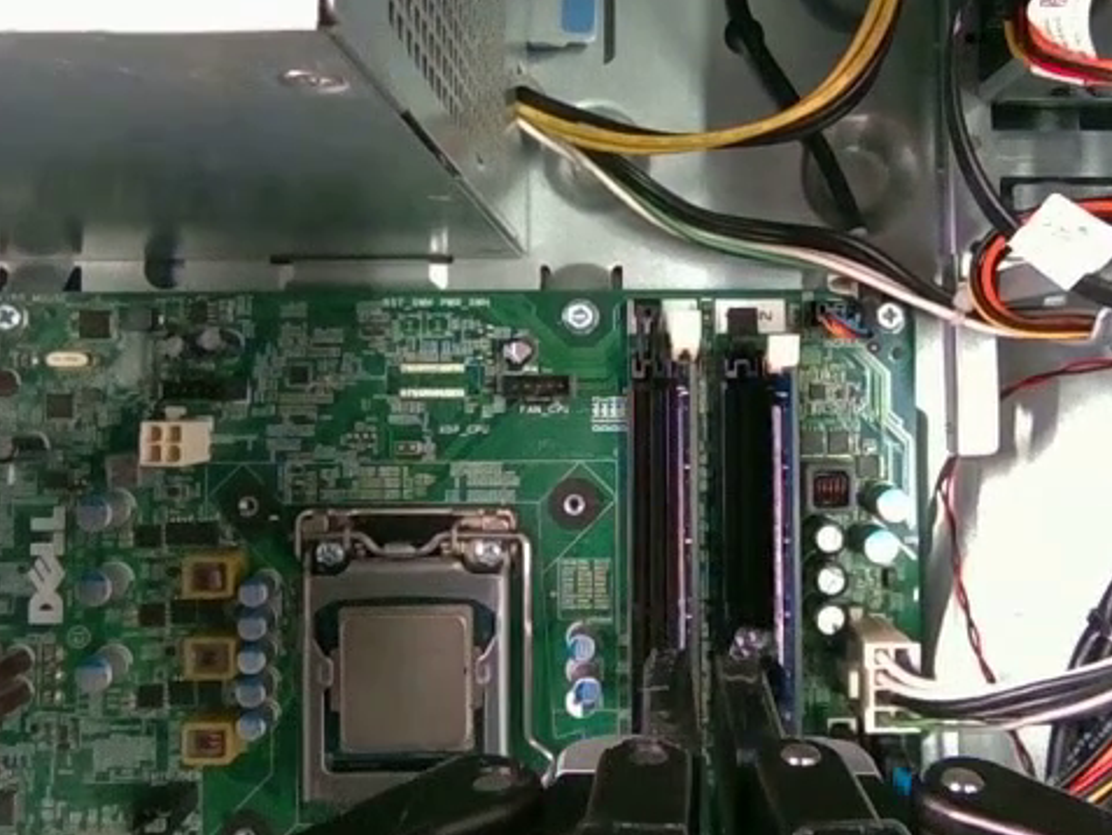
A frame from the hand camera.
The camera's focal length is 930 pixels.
Question: Does a 0.65 inches opening suffice to grasp the processor socket at (406,670) across its width? Return a boolean.
Answer: false

Question: what is distance of the motherboard at (185,458) to the camera
Give it in inches. Just the number.
Answer: 7.9

